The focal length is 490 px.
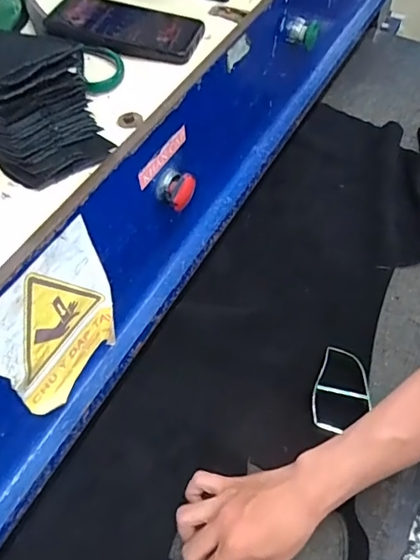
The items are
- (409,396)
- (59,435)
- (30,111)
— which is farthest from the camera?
(59,435)

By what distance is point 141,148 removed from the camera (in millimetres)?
434

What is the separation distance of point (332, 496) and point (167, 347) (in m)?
0.265

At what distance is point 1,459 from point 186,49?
1.429 ft

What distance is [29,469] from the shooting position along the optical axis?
467mm

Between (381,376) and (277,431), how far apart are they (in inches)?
6.05

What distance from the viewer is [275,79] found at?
654 mm

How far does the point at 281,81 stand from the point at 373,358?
0.398m

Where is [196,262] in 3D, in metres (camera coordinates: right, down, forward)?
(-0.016, -0.022, 0.607)

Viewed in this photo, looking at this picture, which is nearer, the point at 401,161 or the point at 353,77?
the point at 401,161

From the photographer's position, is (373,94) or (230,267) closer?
(230,267)

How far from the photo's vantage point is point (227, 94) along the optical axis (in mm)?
541

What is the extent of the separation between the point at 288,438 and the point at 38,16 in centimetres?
55.5

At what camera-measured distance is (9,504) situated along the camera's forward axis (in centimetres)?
45.1

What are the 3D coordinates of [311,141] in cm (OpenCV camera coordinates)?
(17.7, -24.1, 83.8)

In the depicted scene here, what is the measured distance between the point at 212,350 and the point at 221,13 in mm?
406

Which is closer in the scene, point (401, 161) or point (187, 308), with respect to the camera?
point (187, 308)

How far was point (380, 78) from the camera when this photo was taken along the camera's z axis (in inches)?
37.11

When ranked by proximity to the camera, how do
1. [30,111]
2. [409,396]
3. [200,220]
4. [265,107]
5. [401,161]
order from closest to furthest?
[30,111] → [409,396] → [200,220] → [265,107] → [401,161]

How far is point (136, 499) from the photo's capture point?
0.533 metres

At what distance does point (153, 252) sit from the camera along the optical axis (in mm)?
556

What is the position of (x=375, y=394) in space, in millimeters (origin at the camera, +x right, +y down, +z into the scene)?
(206, 142, 599)

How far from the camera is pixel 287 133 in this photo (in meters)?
0.725
